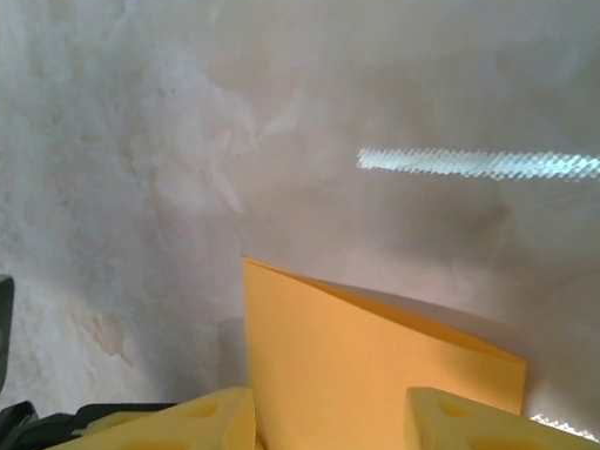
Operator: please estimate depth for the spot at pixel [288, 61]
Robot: Approximately 124 mm
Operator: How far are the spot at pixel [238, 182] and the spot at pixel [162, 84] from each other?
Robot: Approximately 51 mm
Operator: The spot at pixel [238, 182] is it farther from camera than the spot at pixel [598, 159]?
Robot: Yes
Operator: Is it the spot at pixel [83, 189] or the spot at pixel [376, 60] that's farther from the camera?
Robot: The spot at pixel [83, 189]
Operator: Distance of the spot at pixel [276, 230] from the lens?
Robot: Approximately 140 mm
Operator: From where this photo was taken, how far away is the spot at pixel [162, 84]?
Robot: Approximately 168 mm
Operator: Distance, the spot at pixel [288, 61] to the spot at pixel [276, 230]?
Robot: Approximately 48 mm
